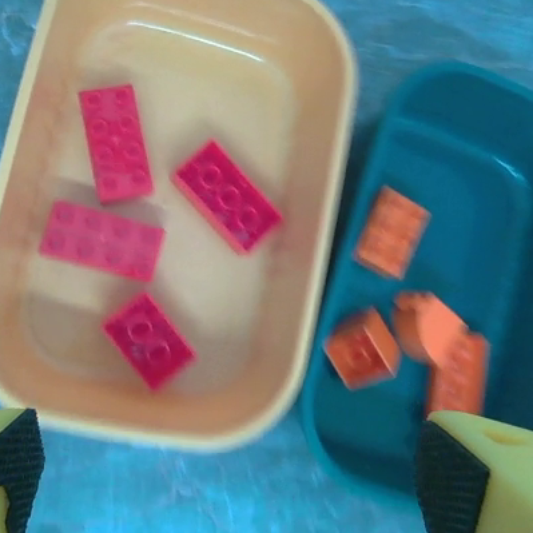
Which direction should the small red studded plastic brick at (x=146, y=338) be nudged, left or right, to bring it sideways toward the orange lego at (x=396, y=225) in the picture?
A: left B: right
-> B
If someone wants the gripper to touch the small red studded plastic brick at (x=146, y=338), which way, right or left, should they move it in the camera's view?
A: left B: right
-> A
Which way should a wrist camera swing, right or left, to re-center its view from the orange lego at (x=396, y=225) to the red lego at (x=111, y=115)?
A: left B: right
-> A
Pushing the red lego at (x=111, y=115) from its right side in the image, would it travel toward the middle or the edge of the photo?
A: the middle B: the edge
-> B
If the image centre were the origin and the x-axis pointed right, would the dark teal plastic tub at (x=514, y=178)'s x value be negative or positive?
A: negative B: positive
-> B
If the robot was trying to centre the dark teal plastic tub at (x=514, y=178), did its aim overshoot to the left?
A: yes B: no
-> A
